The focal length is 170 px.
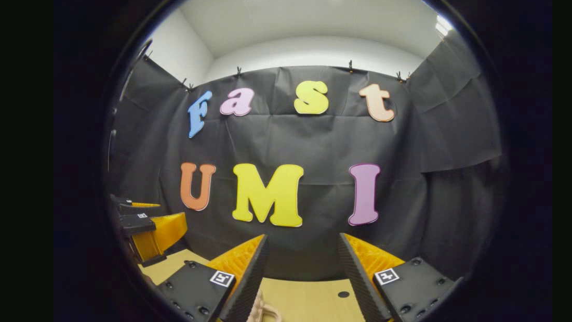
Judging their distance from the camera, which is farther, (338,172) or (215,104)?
(215,104)

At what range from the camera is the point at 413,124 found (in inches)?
30.45

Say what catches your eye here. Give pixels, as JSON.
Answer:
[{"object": "desk", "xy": [308, 306]}]

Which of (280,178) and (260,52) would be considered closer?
(280,178)

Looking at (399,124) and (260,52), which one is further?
(260,52)

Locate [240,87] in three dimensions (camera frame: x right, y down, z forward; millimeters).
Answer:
(-327, -575, 1006)

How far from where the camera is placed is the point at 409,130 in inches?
29.66

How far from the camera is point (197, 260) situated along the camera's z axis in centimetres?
71.6

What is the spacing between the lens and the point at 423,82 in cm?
70.6

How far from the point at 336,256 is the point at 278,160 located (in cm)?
58.8

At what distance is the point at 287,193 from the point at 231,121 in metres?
0.575

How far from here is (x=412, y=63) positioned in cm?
94.6

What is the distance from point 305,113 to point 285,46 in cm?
114.9

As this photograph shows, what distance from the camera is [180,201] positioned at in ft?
2.888

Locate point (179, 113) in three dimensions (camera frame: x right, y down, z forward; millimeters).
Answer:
(-881, -435, 1079)

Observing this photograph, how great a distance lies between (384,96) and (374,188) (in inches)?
25.41

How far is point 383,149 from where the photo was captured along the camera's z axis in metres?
0.703

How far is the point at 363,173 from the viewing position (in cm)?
66.2
